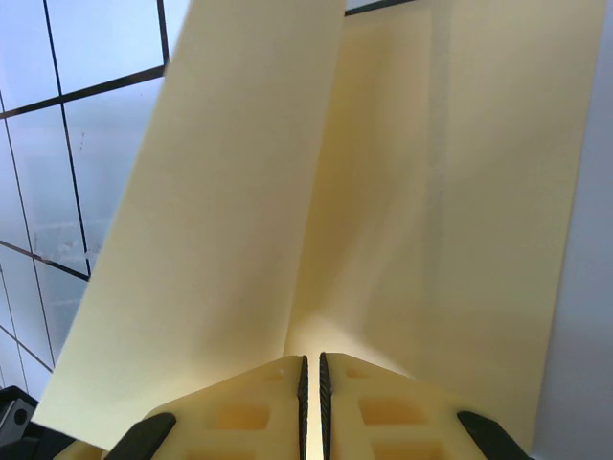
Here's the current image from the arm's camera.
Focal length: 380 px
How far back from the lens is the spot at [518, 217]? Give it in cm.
Its depth is about 7.6 cm.
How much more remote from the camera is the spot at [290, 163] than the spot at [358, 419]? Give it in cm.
2.8 cm.
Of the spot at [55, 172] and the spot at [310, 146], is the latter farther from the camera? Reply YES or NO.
NO
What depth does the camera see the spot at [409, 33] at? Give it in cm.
Close to 8.2 cm.
